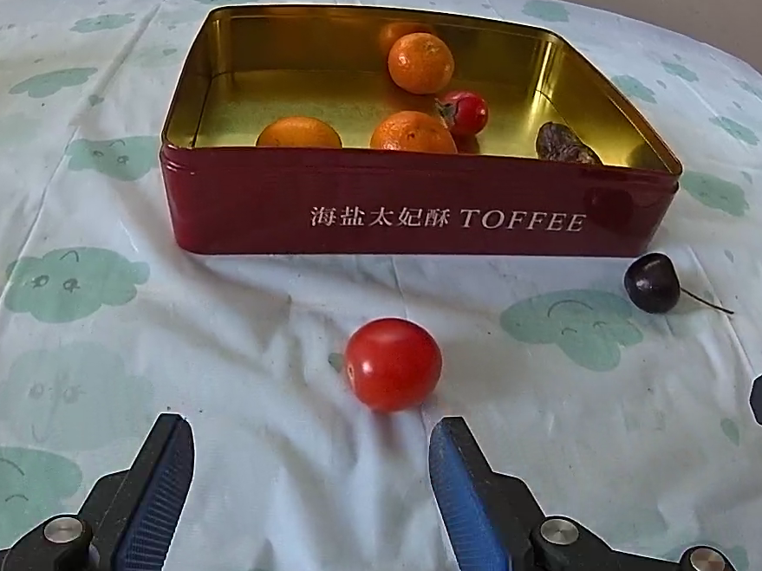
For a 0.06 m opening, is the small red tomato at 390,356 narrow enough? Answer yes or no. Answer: yes
